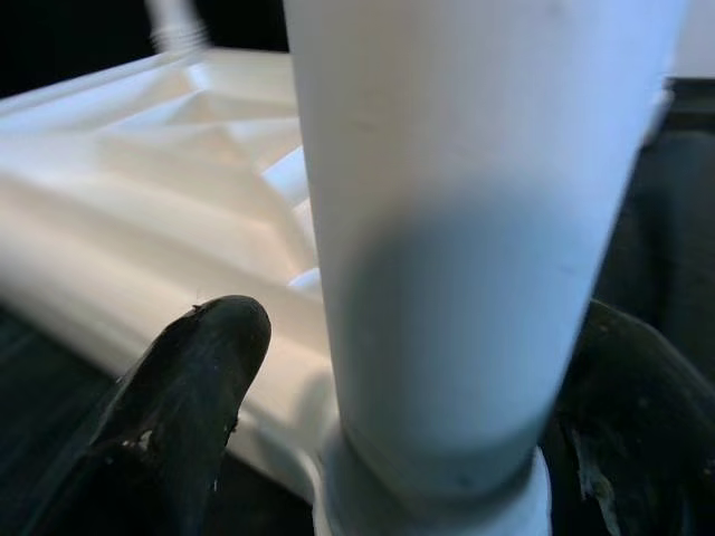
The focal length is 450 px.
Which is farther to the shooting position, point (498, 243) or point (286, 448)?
point (286, 448)

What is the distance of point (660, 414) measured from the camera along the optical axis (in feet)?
0.204

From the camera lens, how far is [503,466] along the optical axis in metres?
0.070

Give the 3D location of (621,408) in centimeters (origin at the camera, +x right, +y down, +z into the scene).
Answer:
(3.9, 2.2, 6.7)

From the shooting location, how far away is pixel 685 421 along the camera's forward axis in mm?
60

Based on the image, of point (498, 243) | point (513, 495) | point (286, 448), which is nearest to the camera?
point (498, 243)

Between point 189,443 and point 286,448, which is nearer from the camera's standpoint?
point 189,443

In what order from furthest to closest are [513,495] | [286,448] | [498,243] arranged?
1. [286,448]
2. [513,495]
3. [498,243]

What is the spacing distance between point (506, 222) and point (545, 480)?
0.054 meters

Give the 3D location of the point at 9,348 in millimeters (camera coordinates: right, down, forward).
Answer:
(-158, 40, 202)

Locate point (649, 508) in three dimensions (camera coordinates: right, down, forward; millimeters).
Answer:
(40, 34, 62)

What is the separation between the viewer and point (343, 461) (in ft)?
0.266

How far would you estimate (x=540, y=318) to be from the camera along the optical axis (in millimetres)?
56

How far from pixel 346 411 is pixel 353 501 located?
1.6 cm

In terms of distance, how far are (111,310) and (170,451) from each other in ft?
0.431

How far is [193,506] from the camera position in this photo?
6.4cm

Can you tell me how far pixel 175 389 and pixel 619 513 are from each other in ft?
0.223

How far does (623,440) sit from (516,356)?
2.5 cm

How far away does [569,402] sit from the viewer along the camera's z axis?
74 mm

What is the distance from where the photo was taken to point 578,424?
0.237 feet

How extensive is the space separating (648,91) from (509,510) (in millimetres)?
65

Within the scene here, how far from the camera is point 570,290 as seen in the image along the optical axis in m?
0.057
